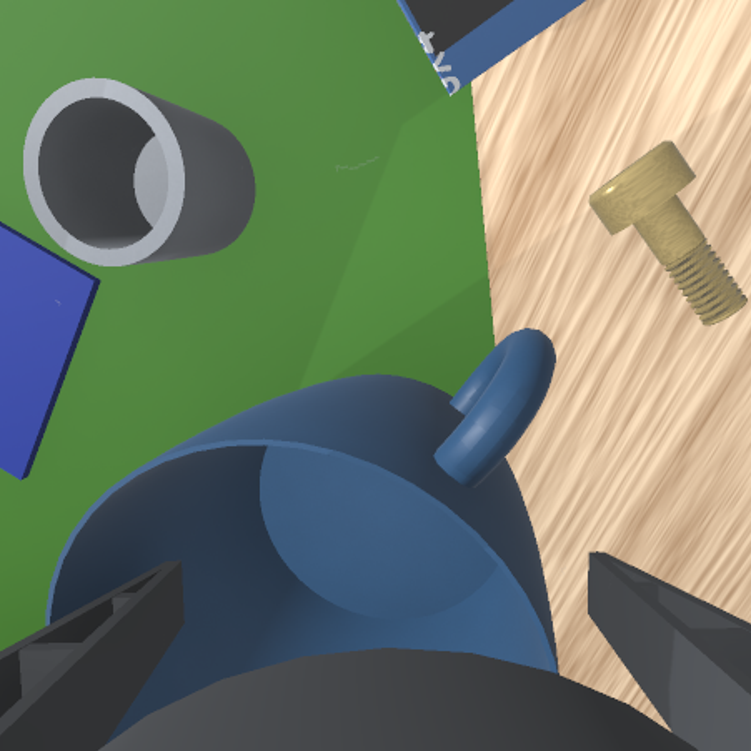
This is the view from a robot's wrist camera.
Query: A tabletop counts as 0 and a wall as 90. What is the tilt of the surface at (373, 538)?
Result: about 0°
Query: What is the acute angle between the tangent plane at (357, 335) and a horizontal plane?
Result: about 0°
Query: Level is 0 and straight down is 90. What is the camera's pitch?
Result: about 73°
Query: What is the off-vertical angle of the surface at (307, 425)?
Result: about 1°
